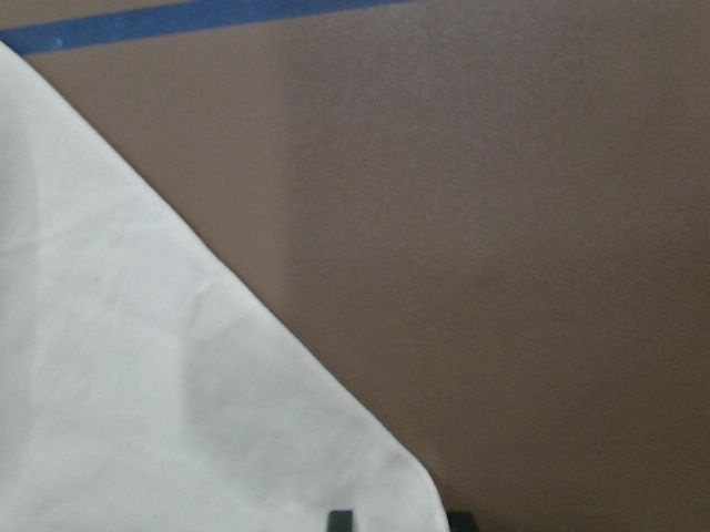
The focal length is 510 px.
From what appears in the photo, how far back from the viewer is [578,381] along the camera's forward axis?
0.148 metres

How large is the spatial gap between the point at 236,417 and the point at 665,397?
12.6cm

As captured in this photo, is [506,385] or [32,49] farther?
[32,49]

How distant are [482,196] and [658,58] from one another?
6.2 centimetres

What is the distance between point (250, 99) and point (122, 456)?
122mm

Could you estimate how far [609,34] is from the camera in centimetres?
14.7

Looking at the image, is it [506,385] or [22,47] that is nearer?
[506,385]

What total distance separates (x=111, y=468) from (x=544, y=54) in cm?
18.6

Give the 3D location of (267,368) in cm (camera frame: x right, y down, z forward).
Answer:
(-2.8, 3.3, 16.1)

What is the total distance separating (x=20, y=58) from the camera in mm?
174

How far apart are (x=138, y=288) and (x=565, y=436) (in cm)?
13.9

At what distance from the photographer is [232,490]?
0.161 metres

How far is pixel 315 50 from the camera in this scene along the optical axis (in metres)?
0.160

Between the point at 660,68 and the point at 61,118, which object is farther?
the point at 61,118

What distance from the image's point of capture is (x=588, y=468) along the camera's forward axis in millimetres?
147

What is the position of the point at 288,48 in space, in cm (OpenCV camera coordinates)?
(-2.1, -6.8, 16.1)

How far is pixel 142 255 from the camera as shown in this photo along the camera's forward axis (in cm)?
16.7

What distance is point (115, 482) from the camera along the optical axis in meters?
0.166

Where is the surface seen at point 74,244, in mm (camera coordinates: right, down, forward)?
(-93, -7, 170)

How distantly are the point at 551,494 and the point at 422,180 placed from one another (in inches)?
3.93

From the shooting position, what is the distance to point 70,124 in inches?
6.72
